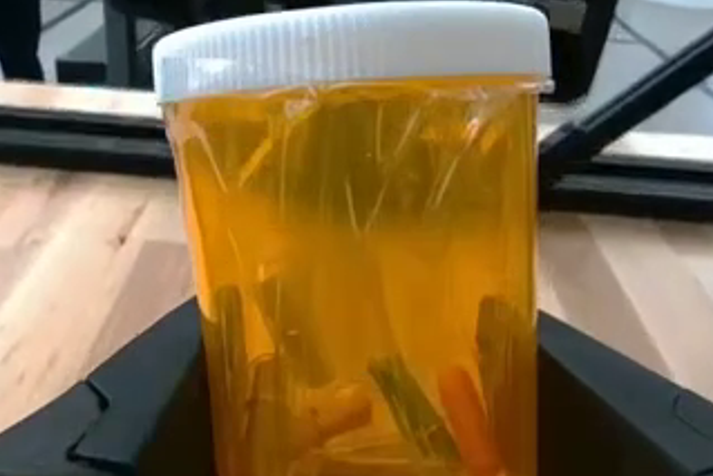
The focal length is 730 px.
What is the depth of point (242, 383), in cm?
8.0
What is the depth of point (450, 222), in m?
0.08
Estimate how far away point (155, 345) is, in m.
0.09
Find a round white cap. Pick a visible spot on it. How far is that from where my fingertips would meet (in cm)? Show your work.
Where the fingertips would meet: at (371, 334), depth ~ 11.0 cm
Round white cap: at (425, 36), depth ~ 7.3 cm
Ahead = object depth - fingertip depth = 7.3 - 11.0 = -3.7 cm
Right of the fingertips ~ 0.2 cm
Down from the fingertips ~ -3.6 cm
Total distance = sqrt(ahead**2 + right**2 + down**2) = sqrt((-3.7)**2 + 0.2**2 + (-3.6)**2) = 5.2 cm
